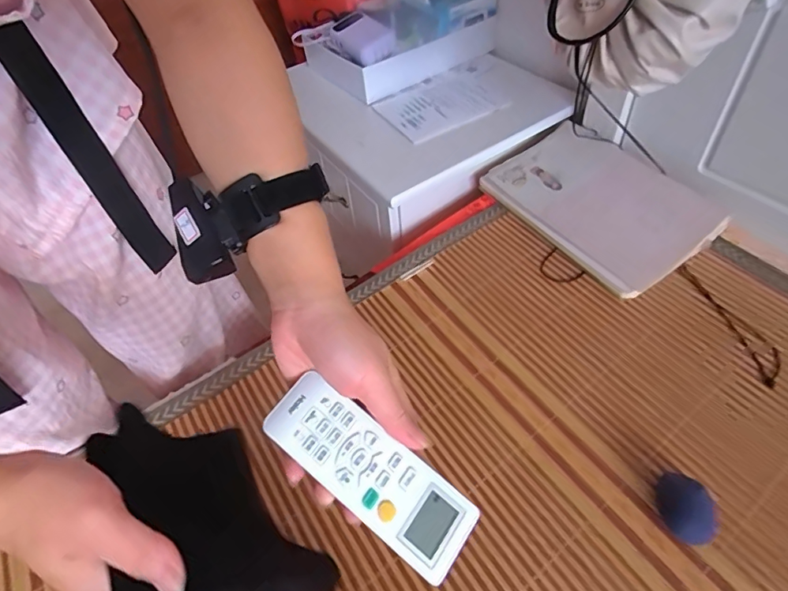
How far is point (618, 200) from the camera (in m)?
0.624
